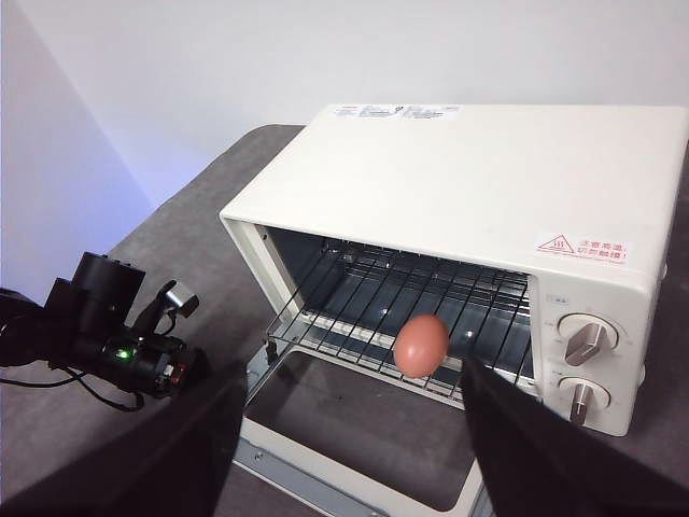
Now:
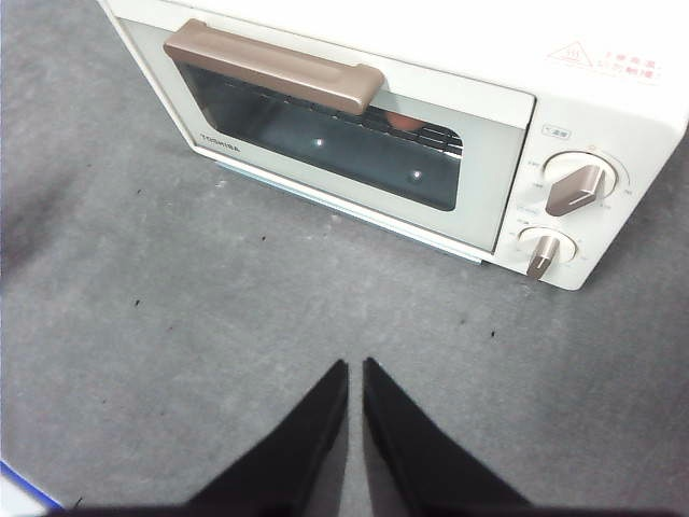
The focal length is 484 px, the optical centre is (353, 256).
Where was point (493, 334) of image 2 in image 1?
hidden
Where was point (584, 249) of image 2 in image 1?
[615, 394]
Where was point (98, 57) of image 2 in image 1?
[214, 258]
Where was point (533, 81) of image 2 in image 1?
[530, 265]
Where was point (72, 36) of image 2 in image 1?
[195, 243]
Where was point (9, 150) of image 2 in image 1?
hidden
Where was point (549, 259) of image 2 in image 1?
[584, 405]
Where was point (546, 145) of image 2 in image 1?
[554, 310]
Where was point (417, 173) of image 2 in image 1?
[469, 333]
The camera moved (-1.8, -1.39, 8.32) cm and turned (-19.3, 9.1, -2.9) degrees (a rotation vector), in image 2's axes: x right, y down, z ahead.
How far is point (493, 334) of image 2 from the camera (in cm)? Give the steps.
In image 1: hidden, so can't triangulate
Depth by eye ≈ 37.9 cm
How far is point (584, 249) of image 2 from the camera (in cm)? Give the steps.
In image 1: (615, 394)
Lens distortion: small
Without the rotation = (615, 394) rotated by (19.3, -9.1, 2.9) degrees = (512, 234)
Shift in x = 512 - 584 = -72 px
Pixels from centre = 512 - 353 = 159 px
Depth = (focal length * move right - pixels from centre * move ahead) / shift = (484 * (-1.8) - 159 * 8.32) / (-72) = (-871.2 - 1322.88) / (-72) = -2194.08 / (-72) = 30.5 cm
